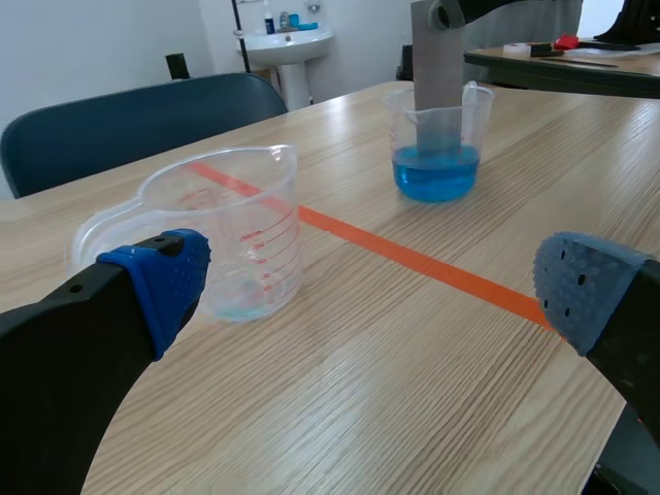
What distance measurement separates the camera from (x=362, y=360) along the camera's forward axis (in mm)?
220

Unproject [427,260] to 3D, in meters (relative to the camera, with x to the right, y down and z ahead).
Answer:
(0.068, 0.004, 0.293)

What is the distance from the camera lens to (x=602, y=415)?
178 mm

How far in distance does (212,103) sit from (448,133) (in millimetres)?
502

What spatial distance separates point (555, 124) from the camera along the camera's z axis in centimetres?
53.2

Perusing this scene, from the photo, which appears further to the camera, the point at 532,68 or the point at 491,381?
the point at 532,68

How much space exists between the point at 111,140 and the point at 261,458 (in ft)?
1.948

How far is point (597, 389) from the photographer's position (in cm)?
18.9

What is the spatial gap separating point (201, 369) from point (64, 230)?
0.900 feet

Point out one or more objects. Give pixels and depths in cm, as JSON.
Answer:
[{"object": "plate", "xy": [437, 54], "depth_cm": 32.3}]

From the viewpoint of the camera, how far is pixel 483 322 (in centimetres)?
23.5

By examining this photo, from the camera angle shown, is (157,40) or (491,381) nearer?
(491,381)

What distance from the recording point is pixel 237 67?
2.514 m

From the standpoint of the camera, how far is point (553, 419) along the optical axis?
0.179 m

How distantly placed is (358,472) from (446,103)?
0.293m

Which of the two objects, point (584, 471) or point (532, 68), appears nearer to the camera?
point (584, 471)

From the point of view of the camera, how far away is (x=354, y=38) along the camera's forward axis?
2439 mm

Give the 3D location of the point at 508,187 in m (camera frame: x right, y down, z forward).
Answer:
(0.167, -0.064, 0.385)
